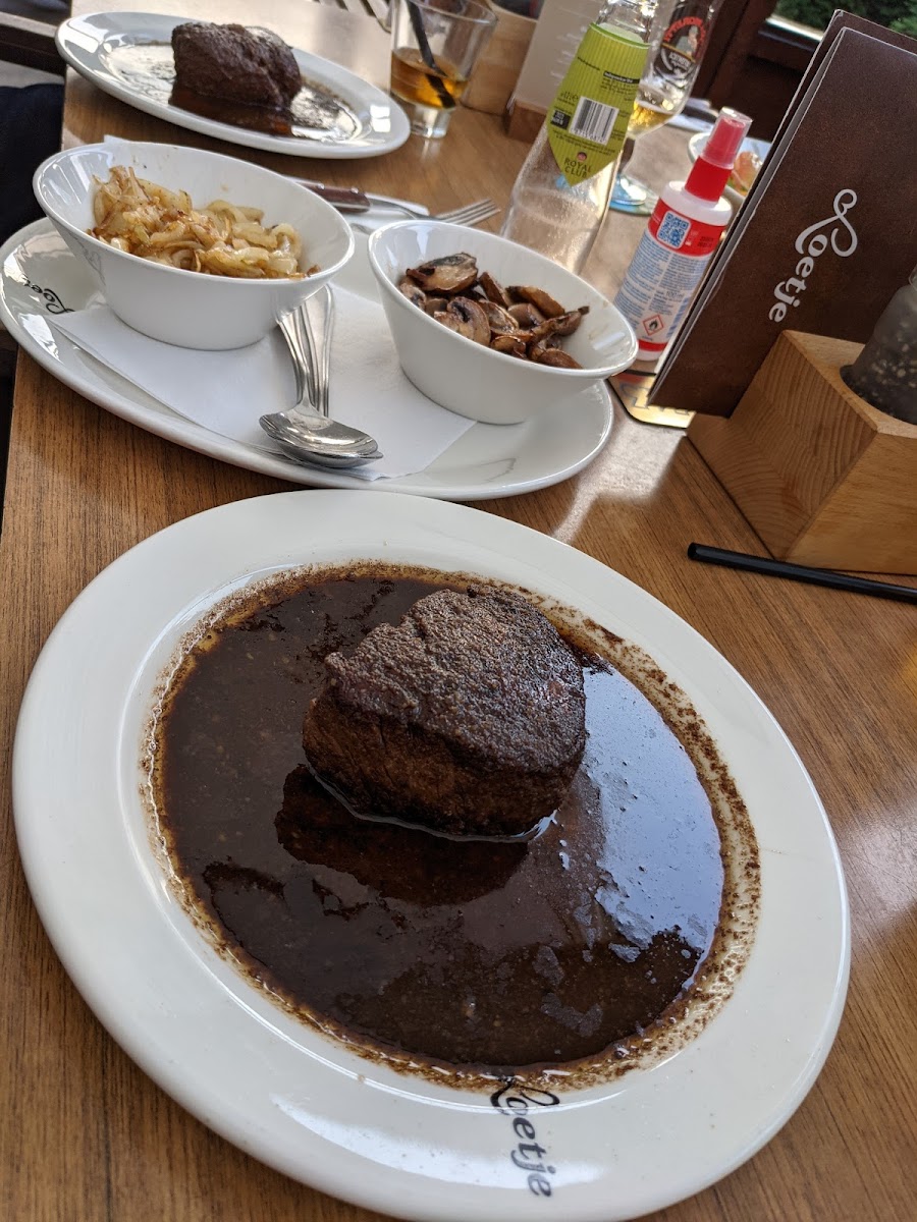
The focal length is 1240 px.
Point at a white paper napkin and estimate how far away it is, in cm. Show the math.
Position in the image: (273, 381)
Edges: (53, 323), (471, 422)
Apparent size = sqrt((471 - 53)**2 + (422 - 323)**2) = 430 px
Real size ~ 20.6 cm
Depth = focal length * real size / apparent size = 1240 * 20.6 / 430 = 59.4 cm
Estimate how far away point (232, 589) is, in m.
0.49
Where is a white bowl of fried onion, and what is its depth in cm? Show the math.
Position in the image: (195, 240)
Edges: (36, 191), (331, 277)
Apparent size = sqrt((331 - 36)**2 + (277 - 191)**2) = 307 px
Real size ~ 14.8 cm
Depth = focal length * real size / apparent size = 1240 * 14.8 / 307 = 59.8 cm
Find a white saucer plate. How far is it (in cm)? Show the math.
Position in the image: (154, 88)
Edges: (56, 39), (406, 136)
Apparent size = sqrt((406 - 56)**2 + (136 - 39)**2) = 363 px
Real size ~ 24.3 cm
Depth = focal length * real size / apparent size = 1240 * 24.3 / 363 = 83.0 cm
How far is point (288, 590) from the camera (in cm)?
50.7
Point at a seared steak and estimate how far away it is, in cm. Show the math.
Position in the image: (452, 716)
Edges: (306, 745), (582, 691)
Apparent size = sqrt((582 - 306)**2 + (745 - 691)**2) = 281 px
Real size ~ 10.3 cm
Depth = focal length * real size / apparent size = 1240 * 10.3 / 281 = 45.5 cm
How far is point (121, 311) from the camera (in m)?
0.57
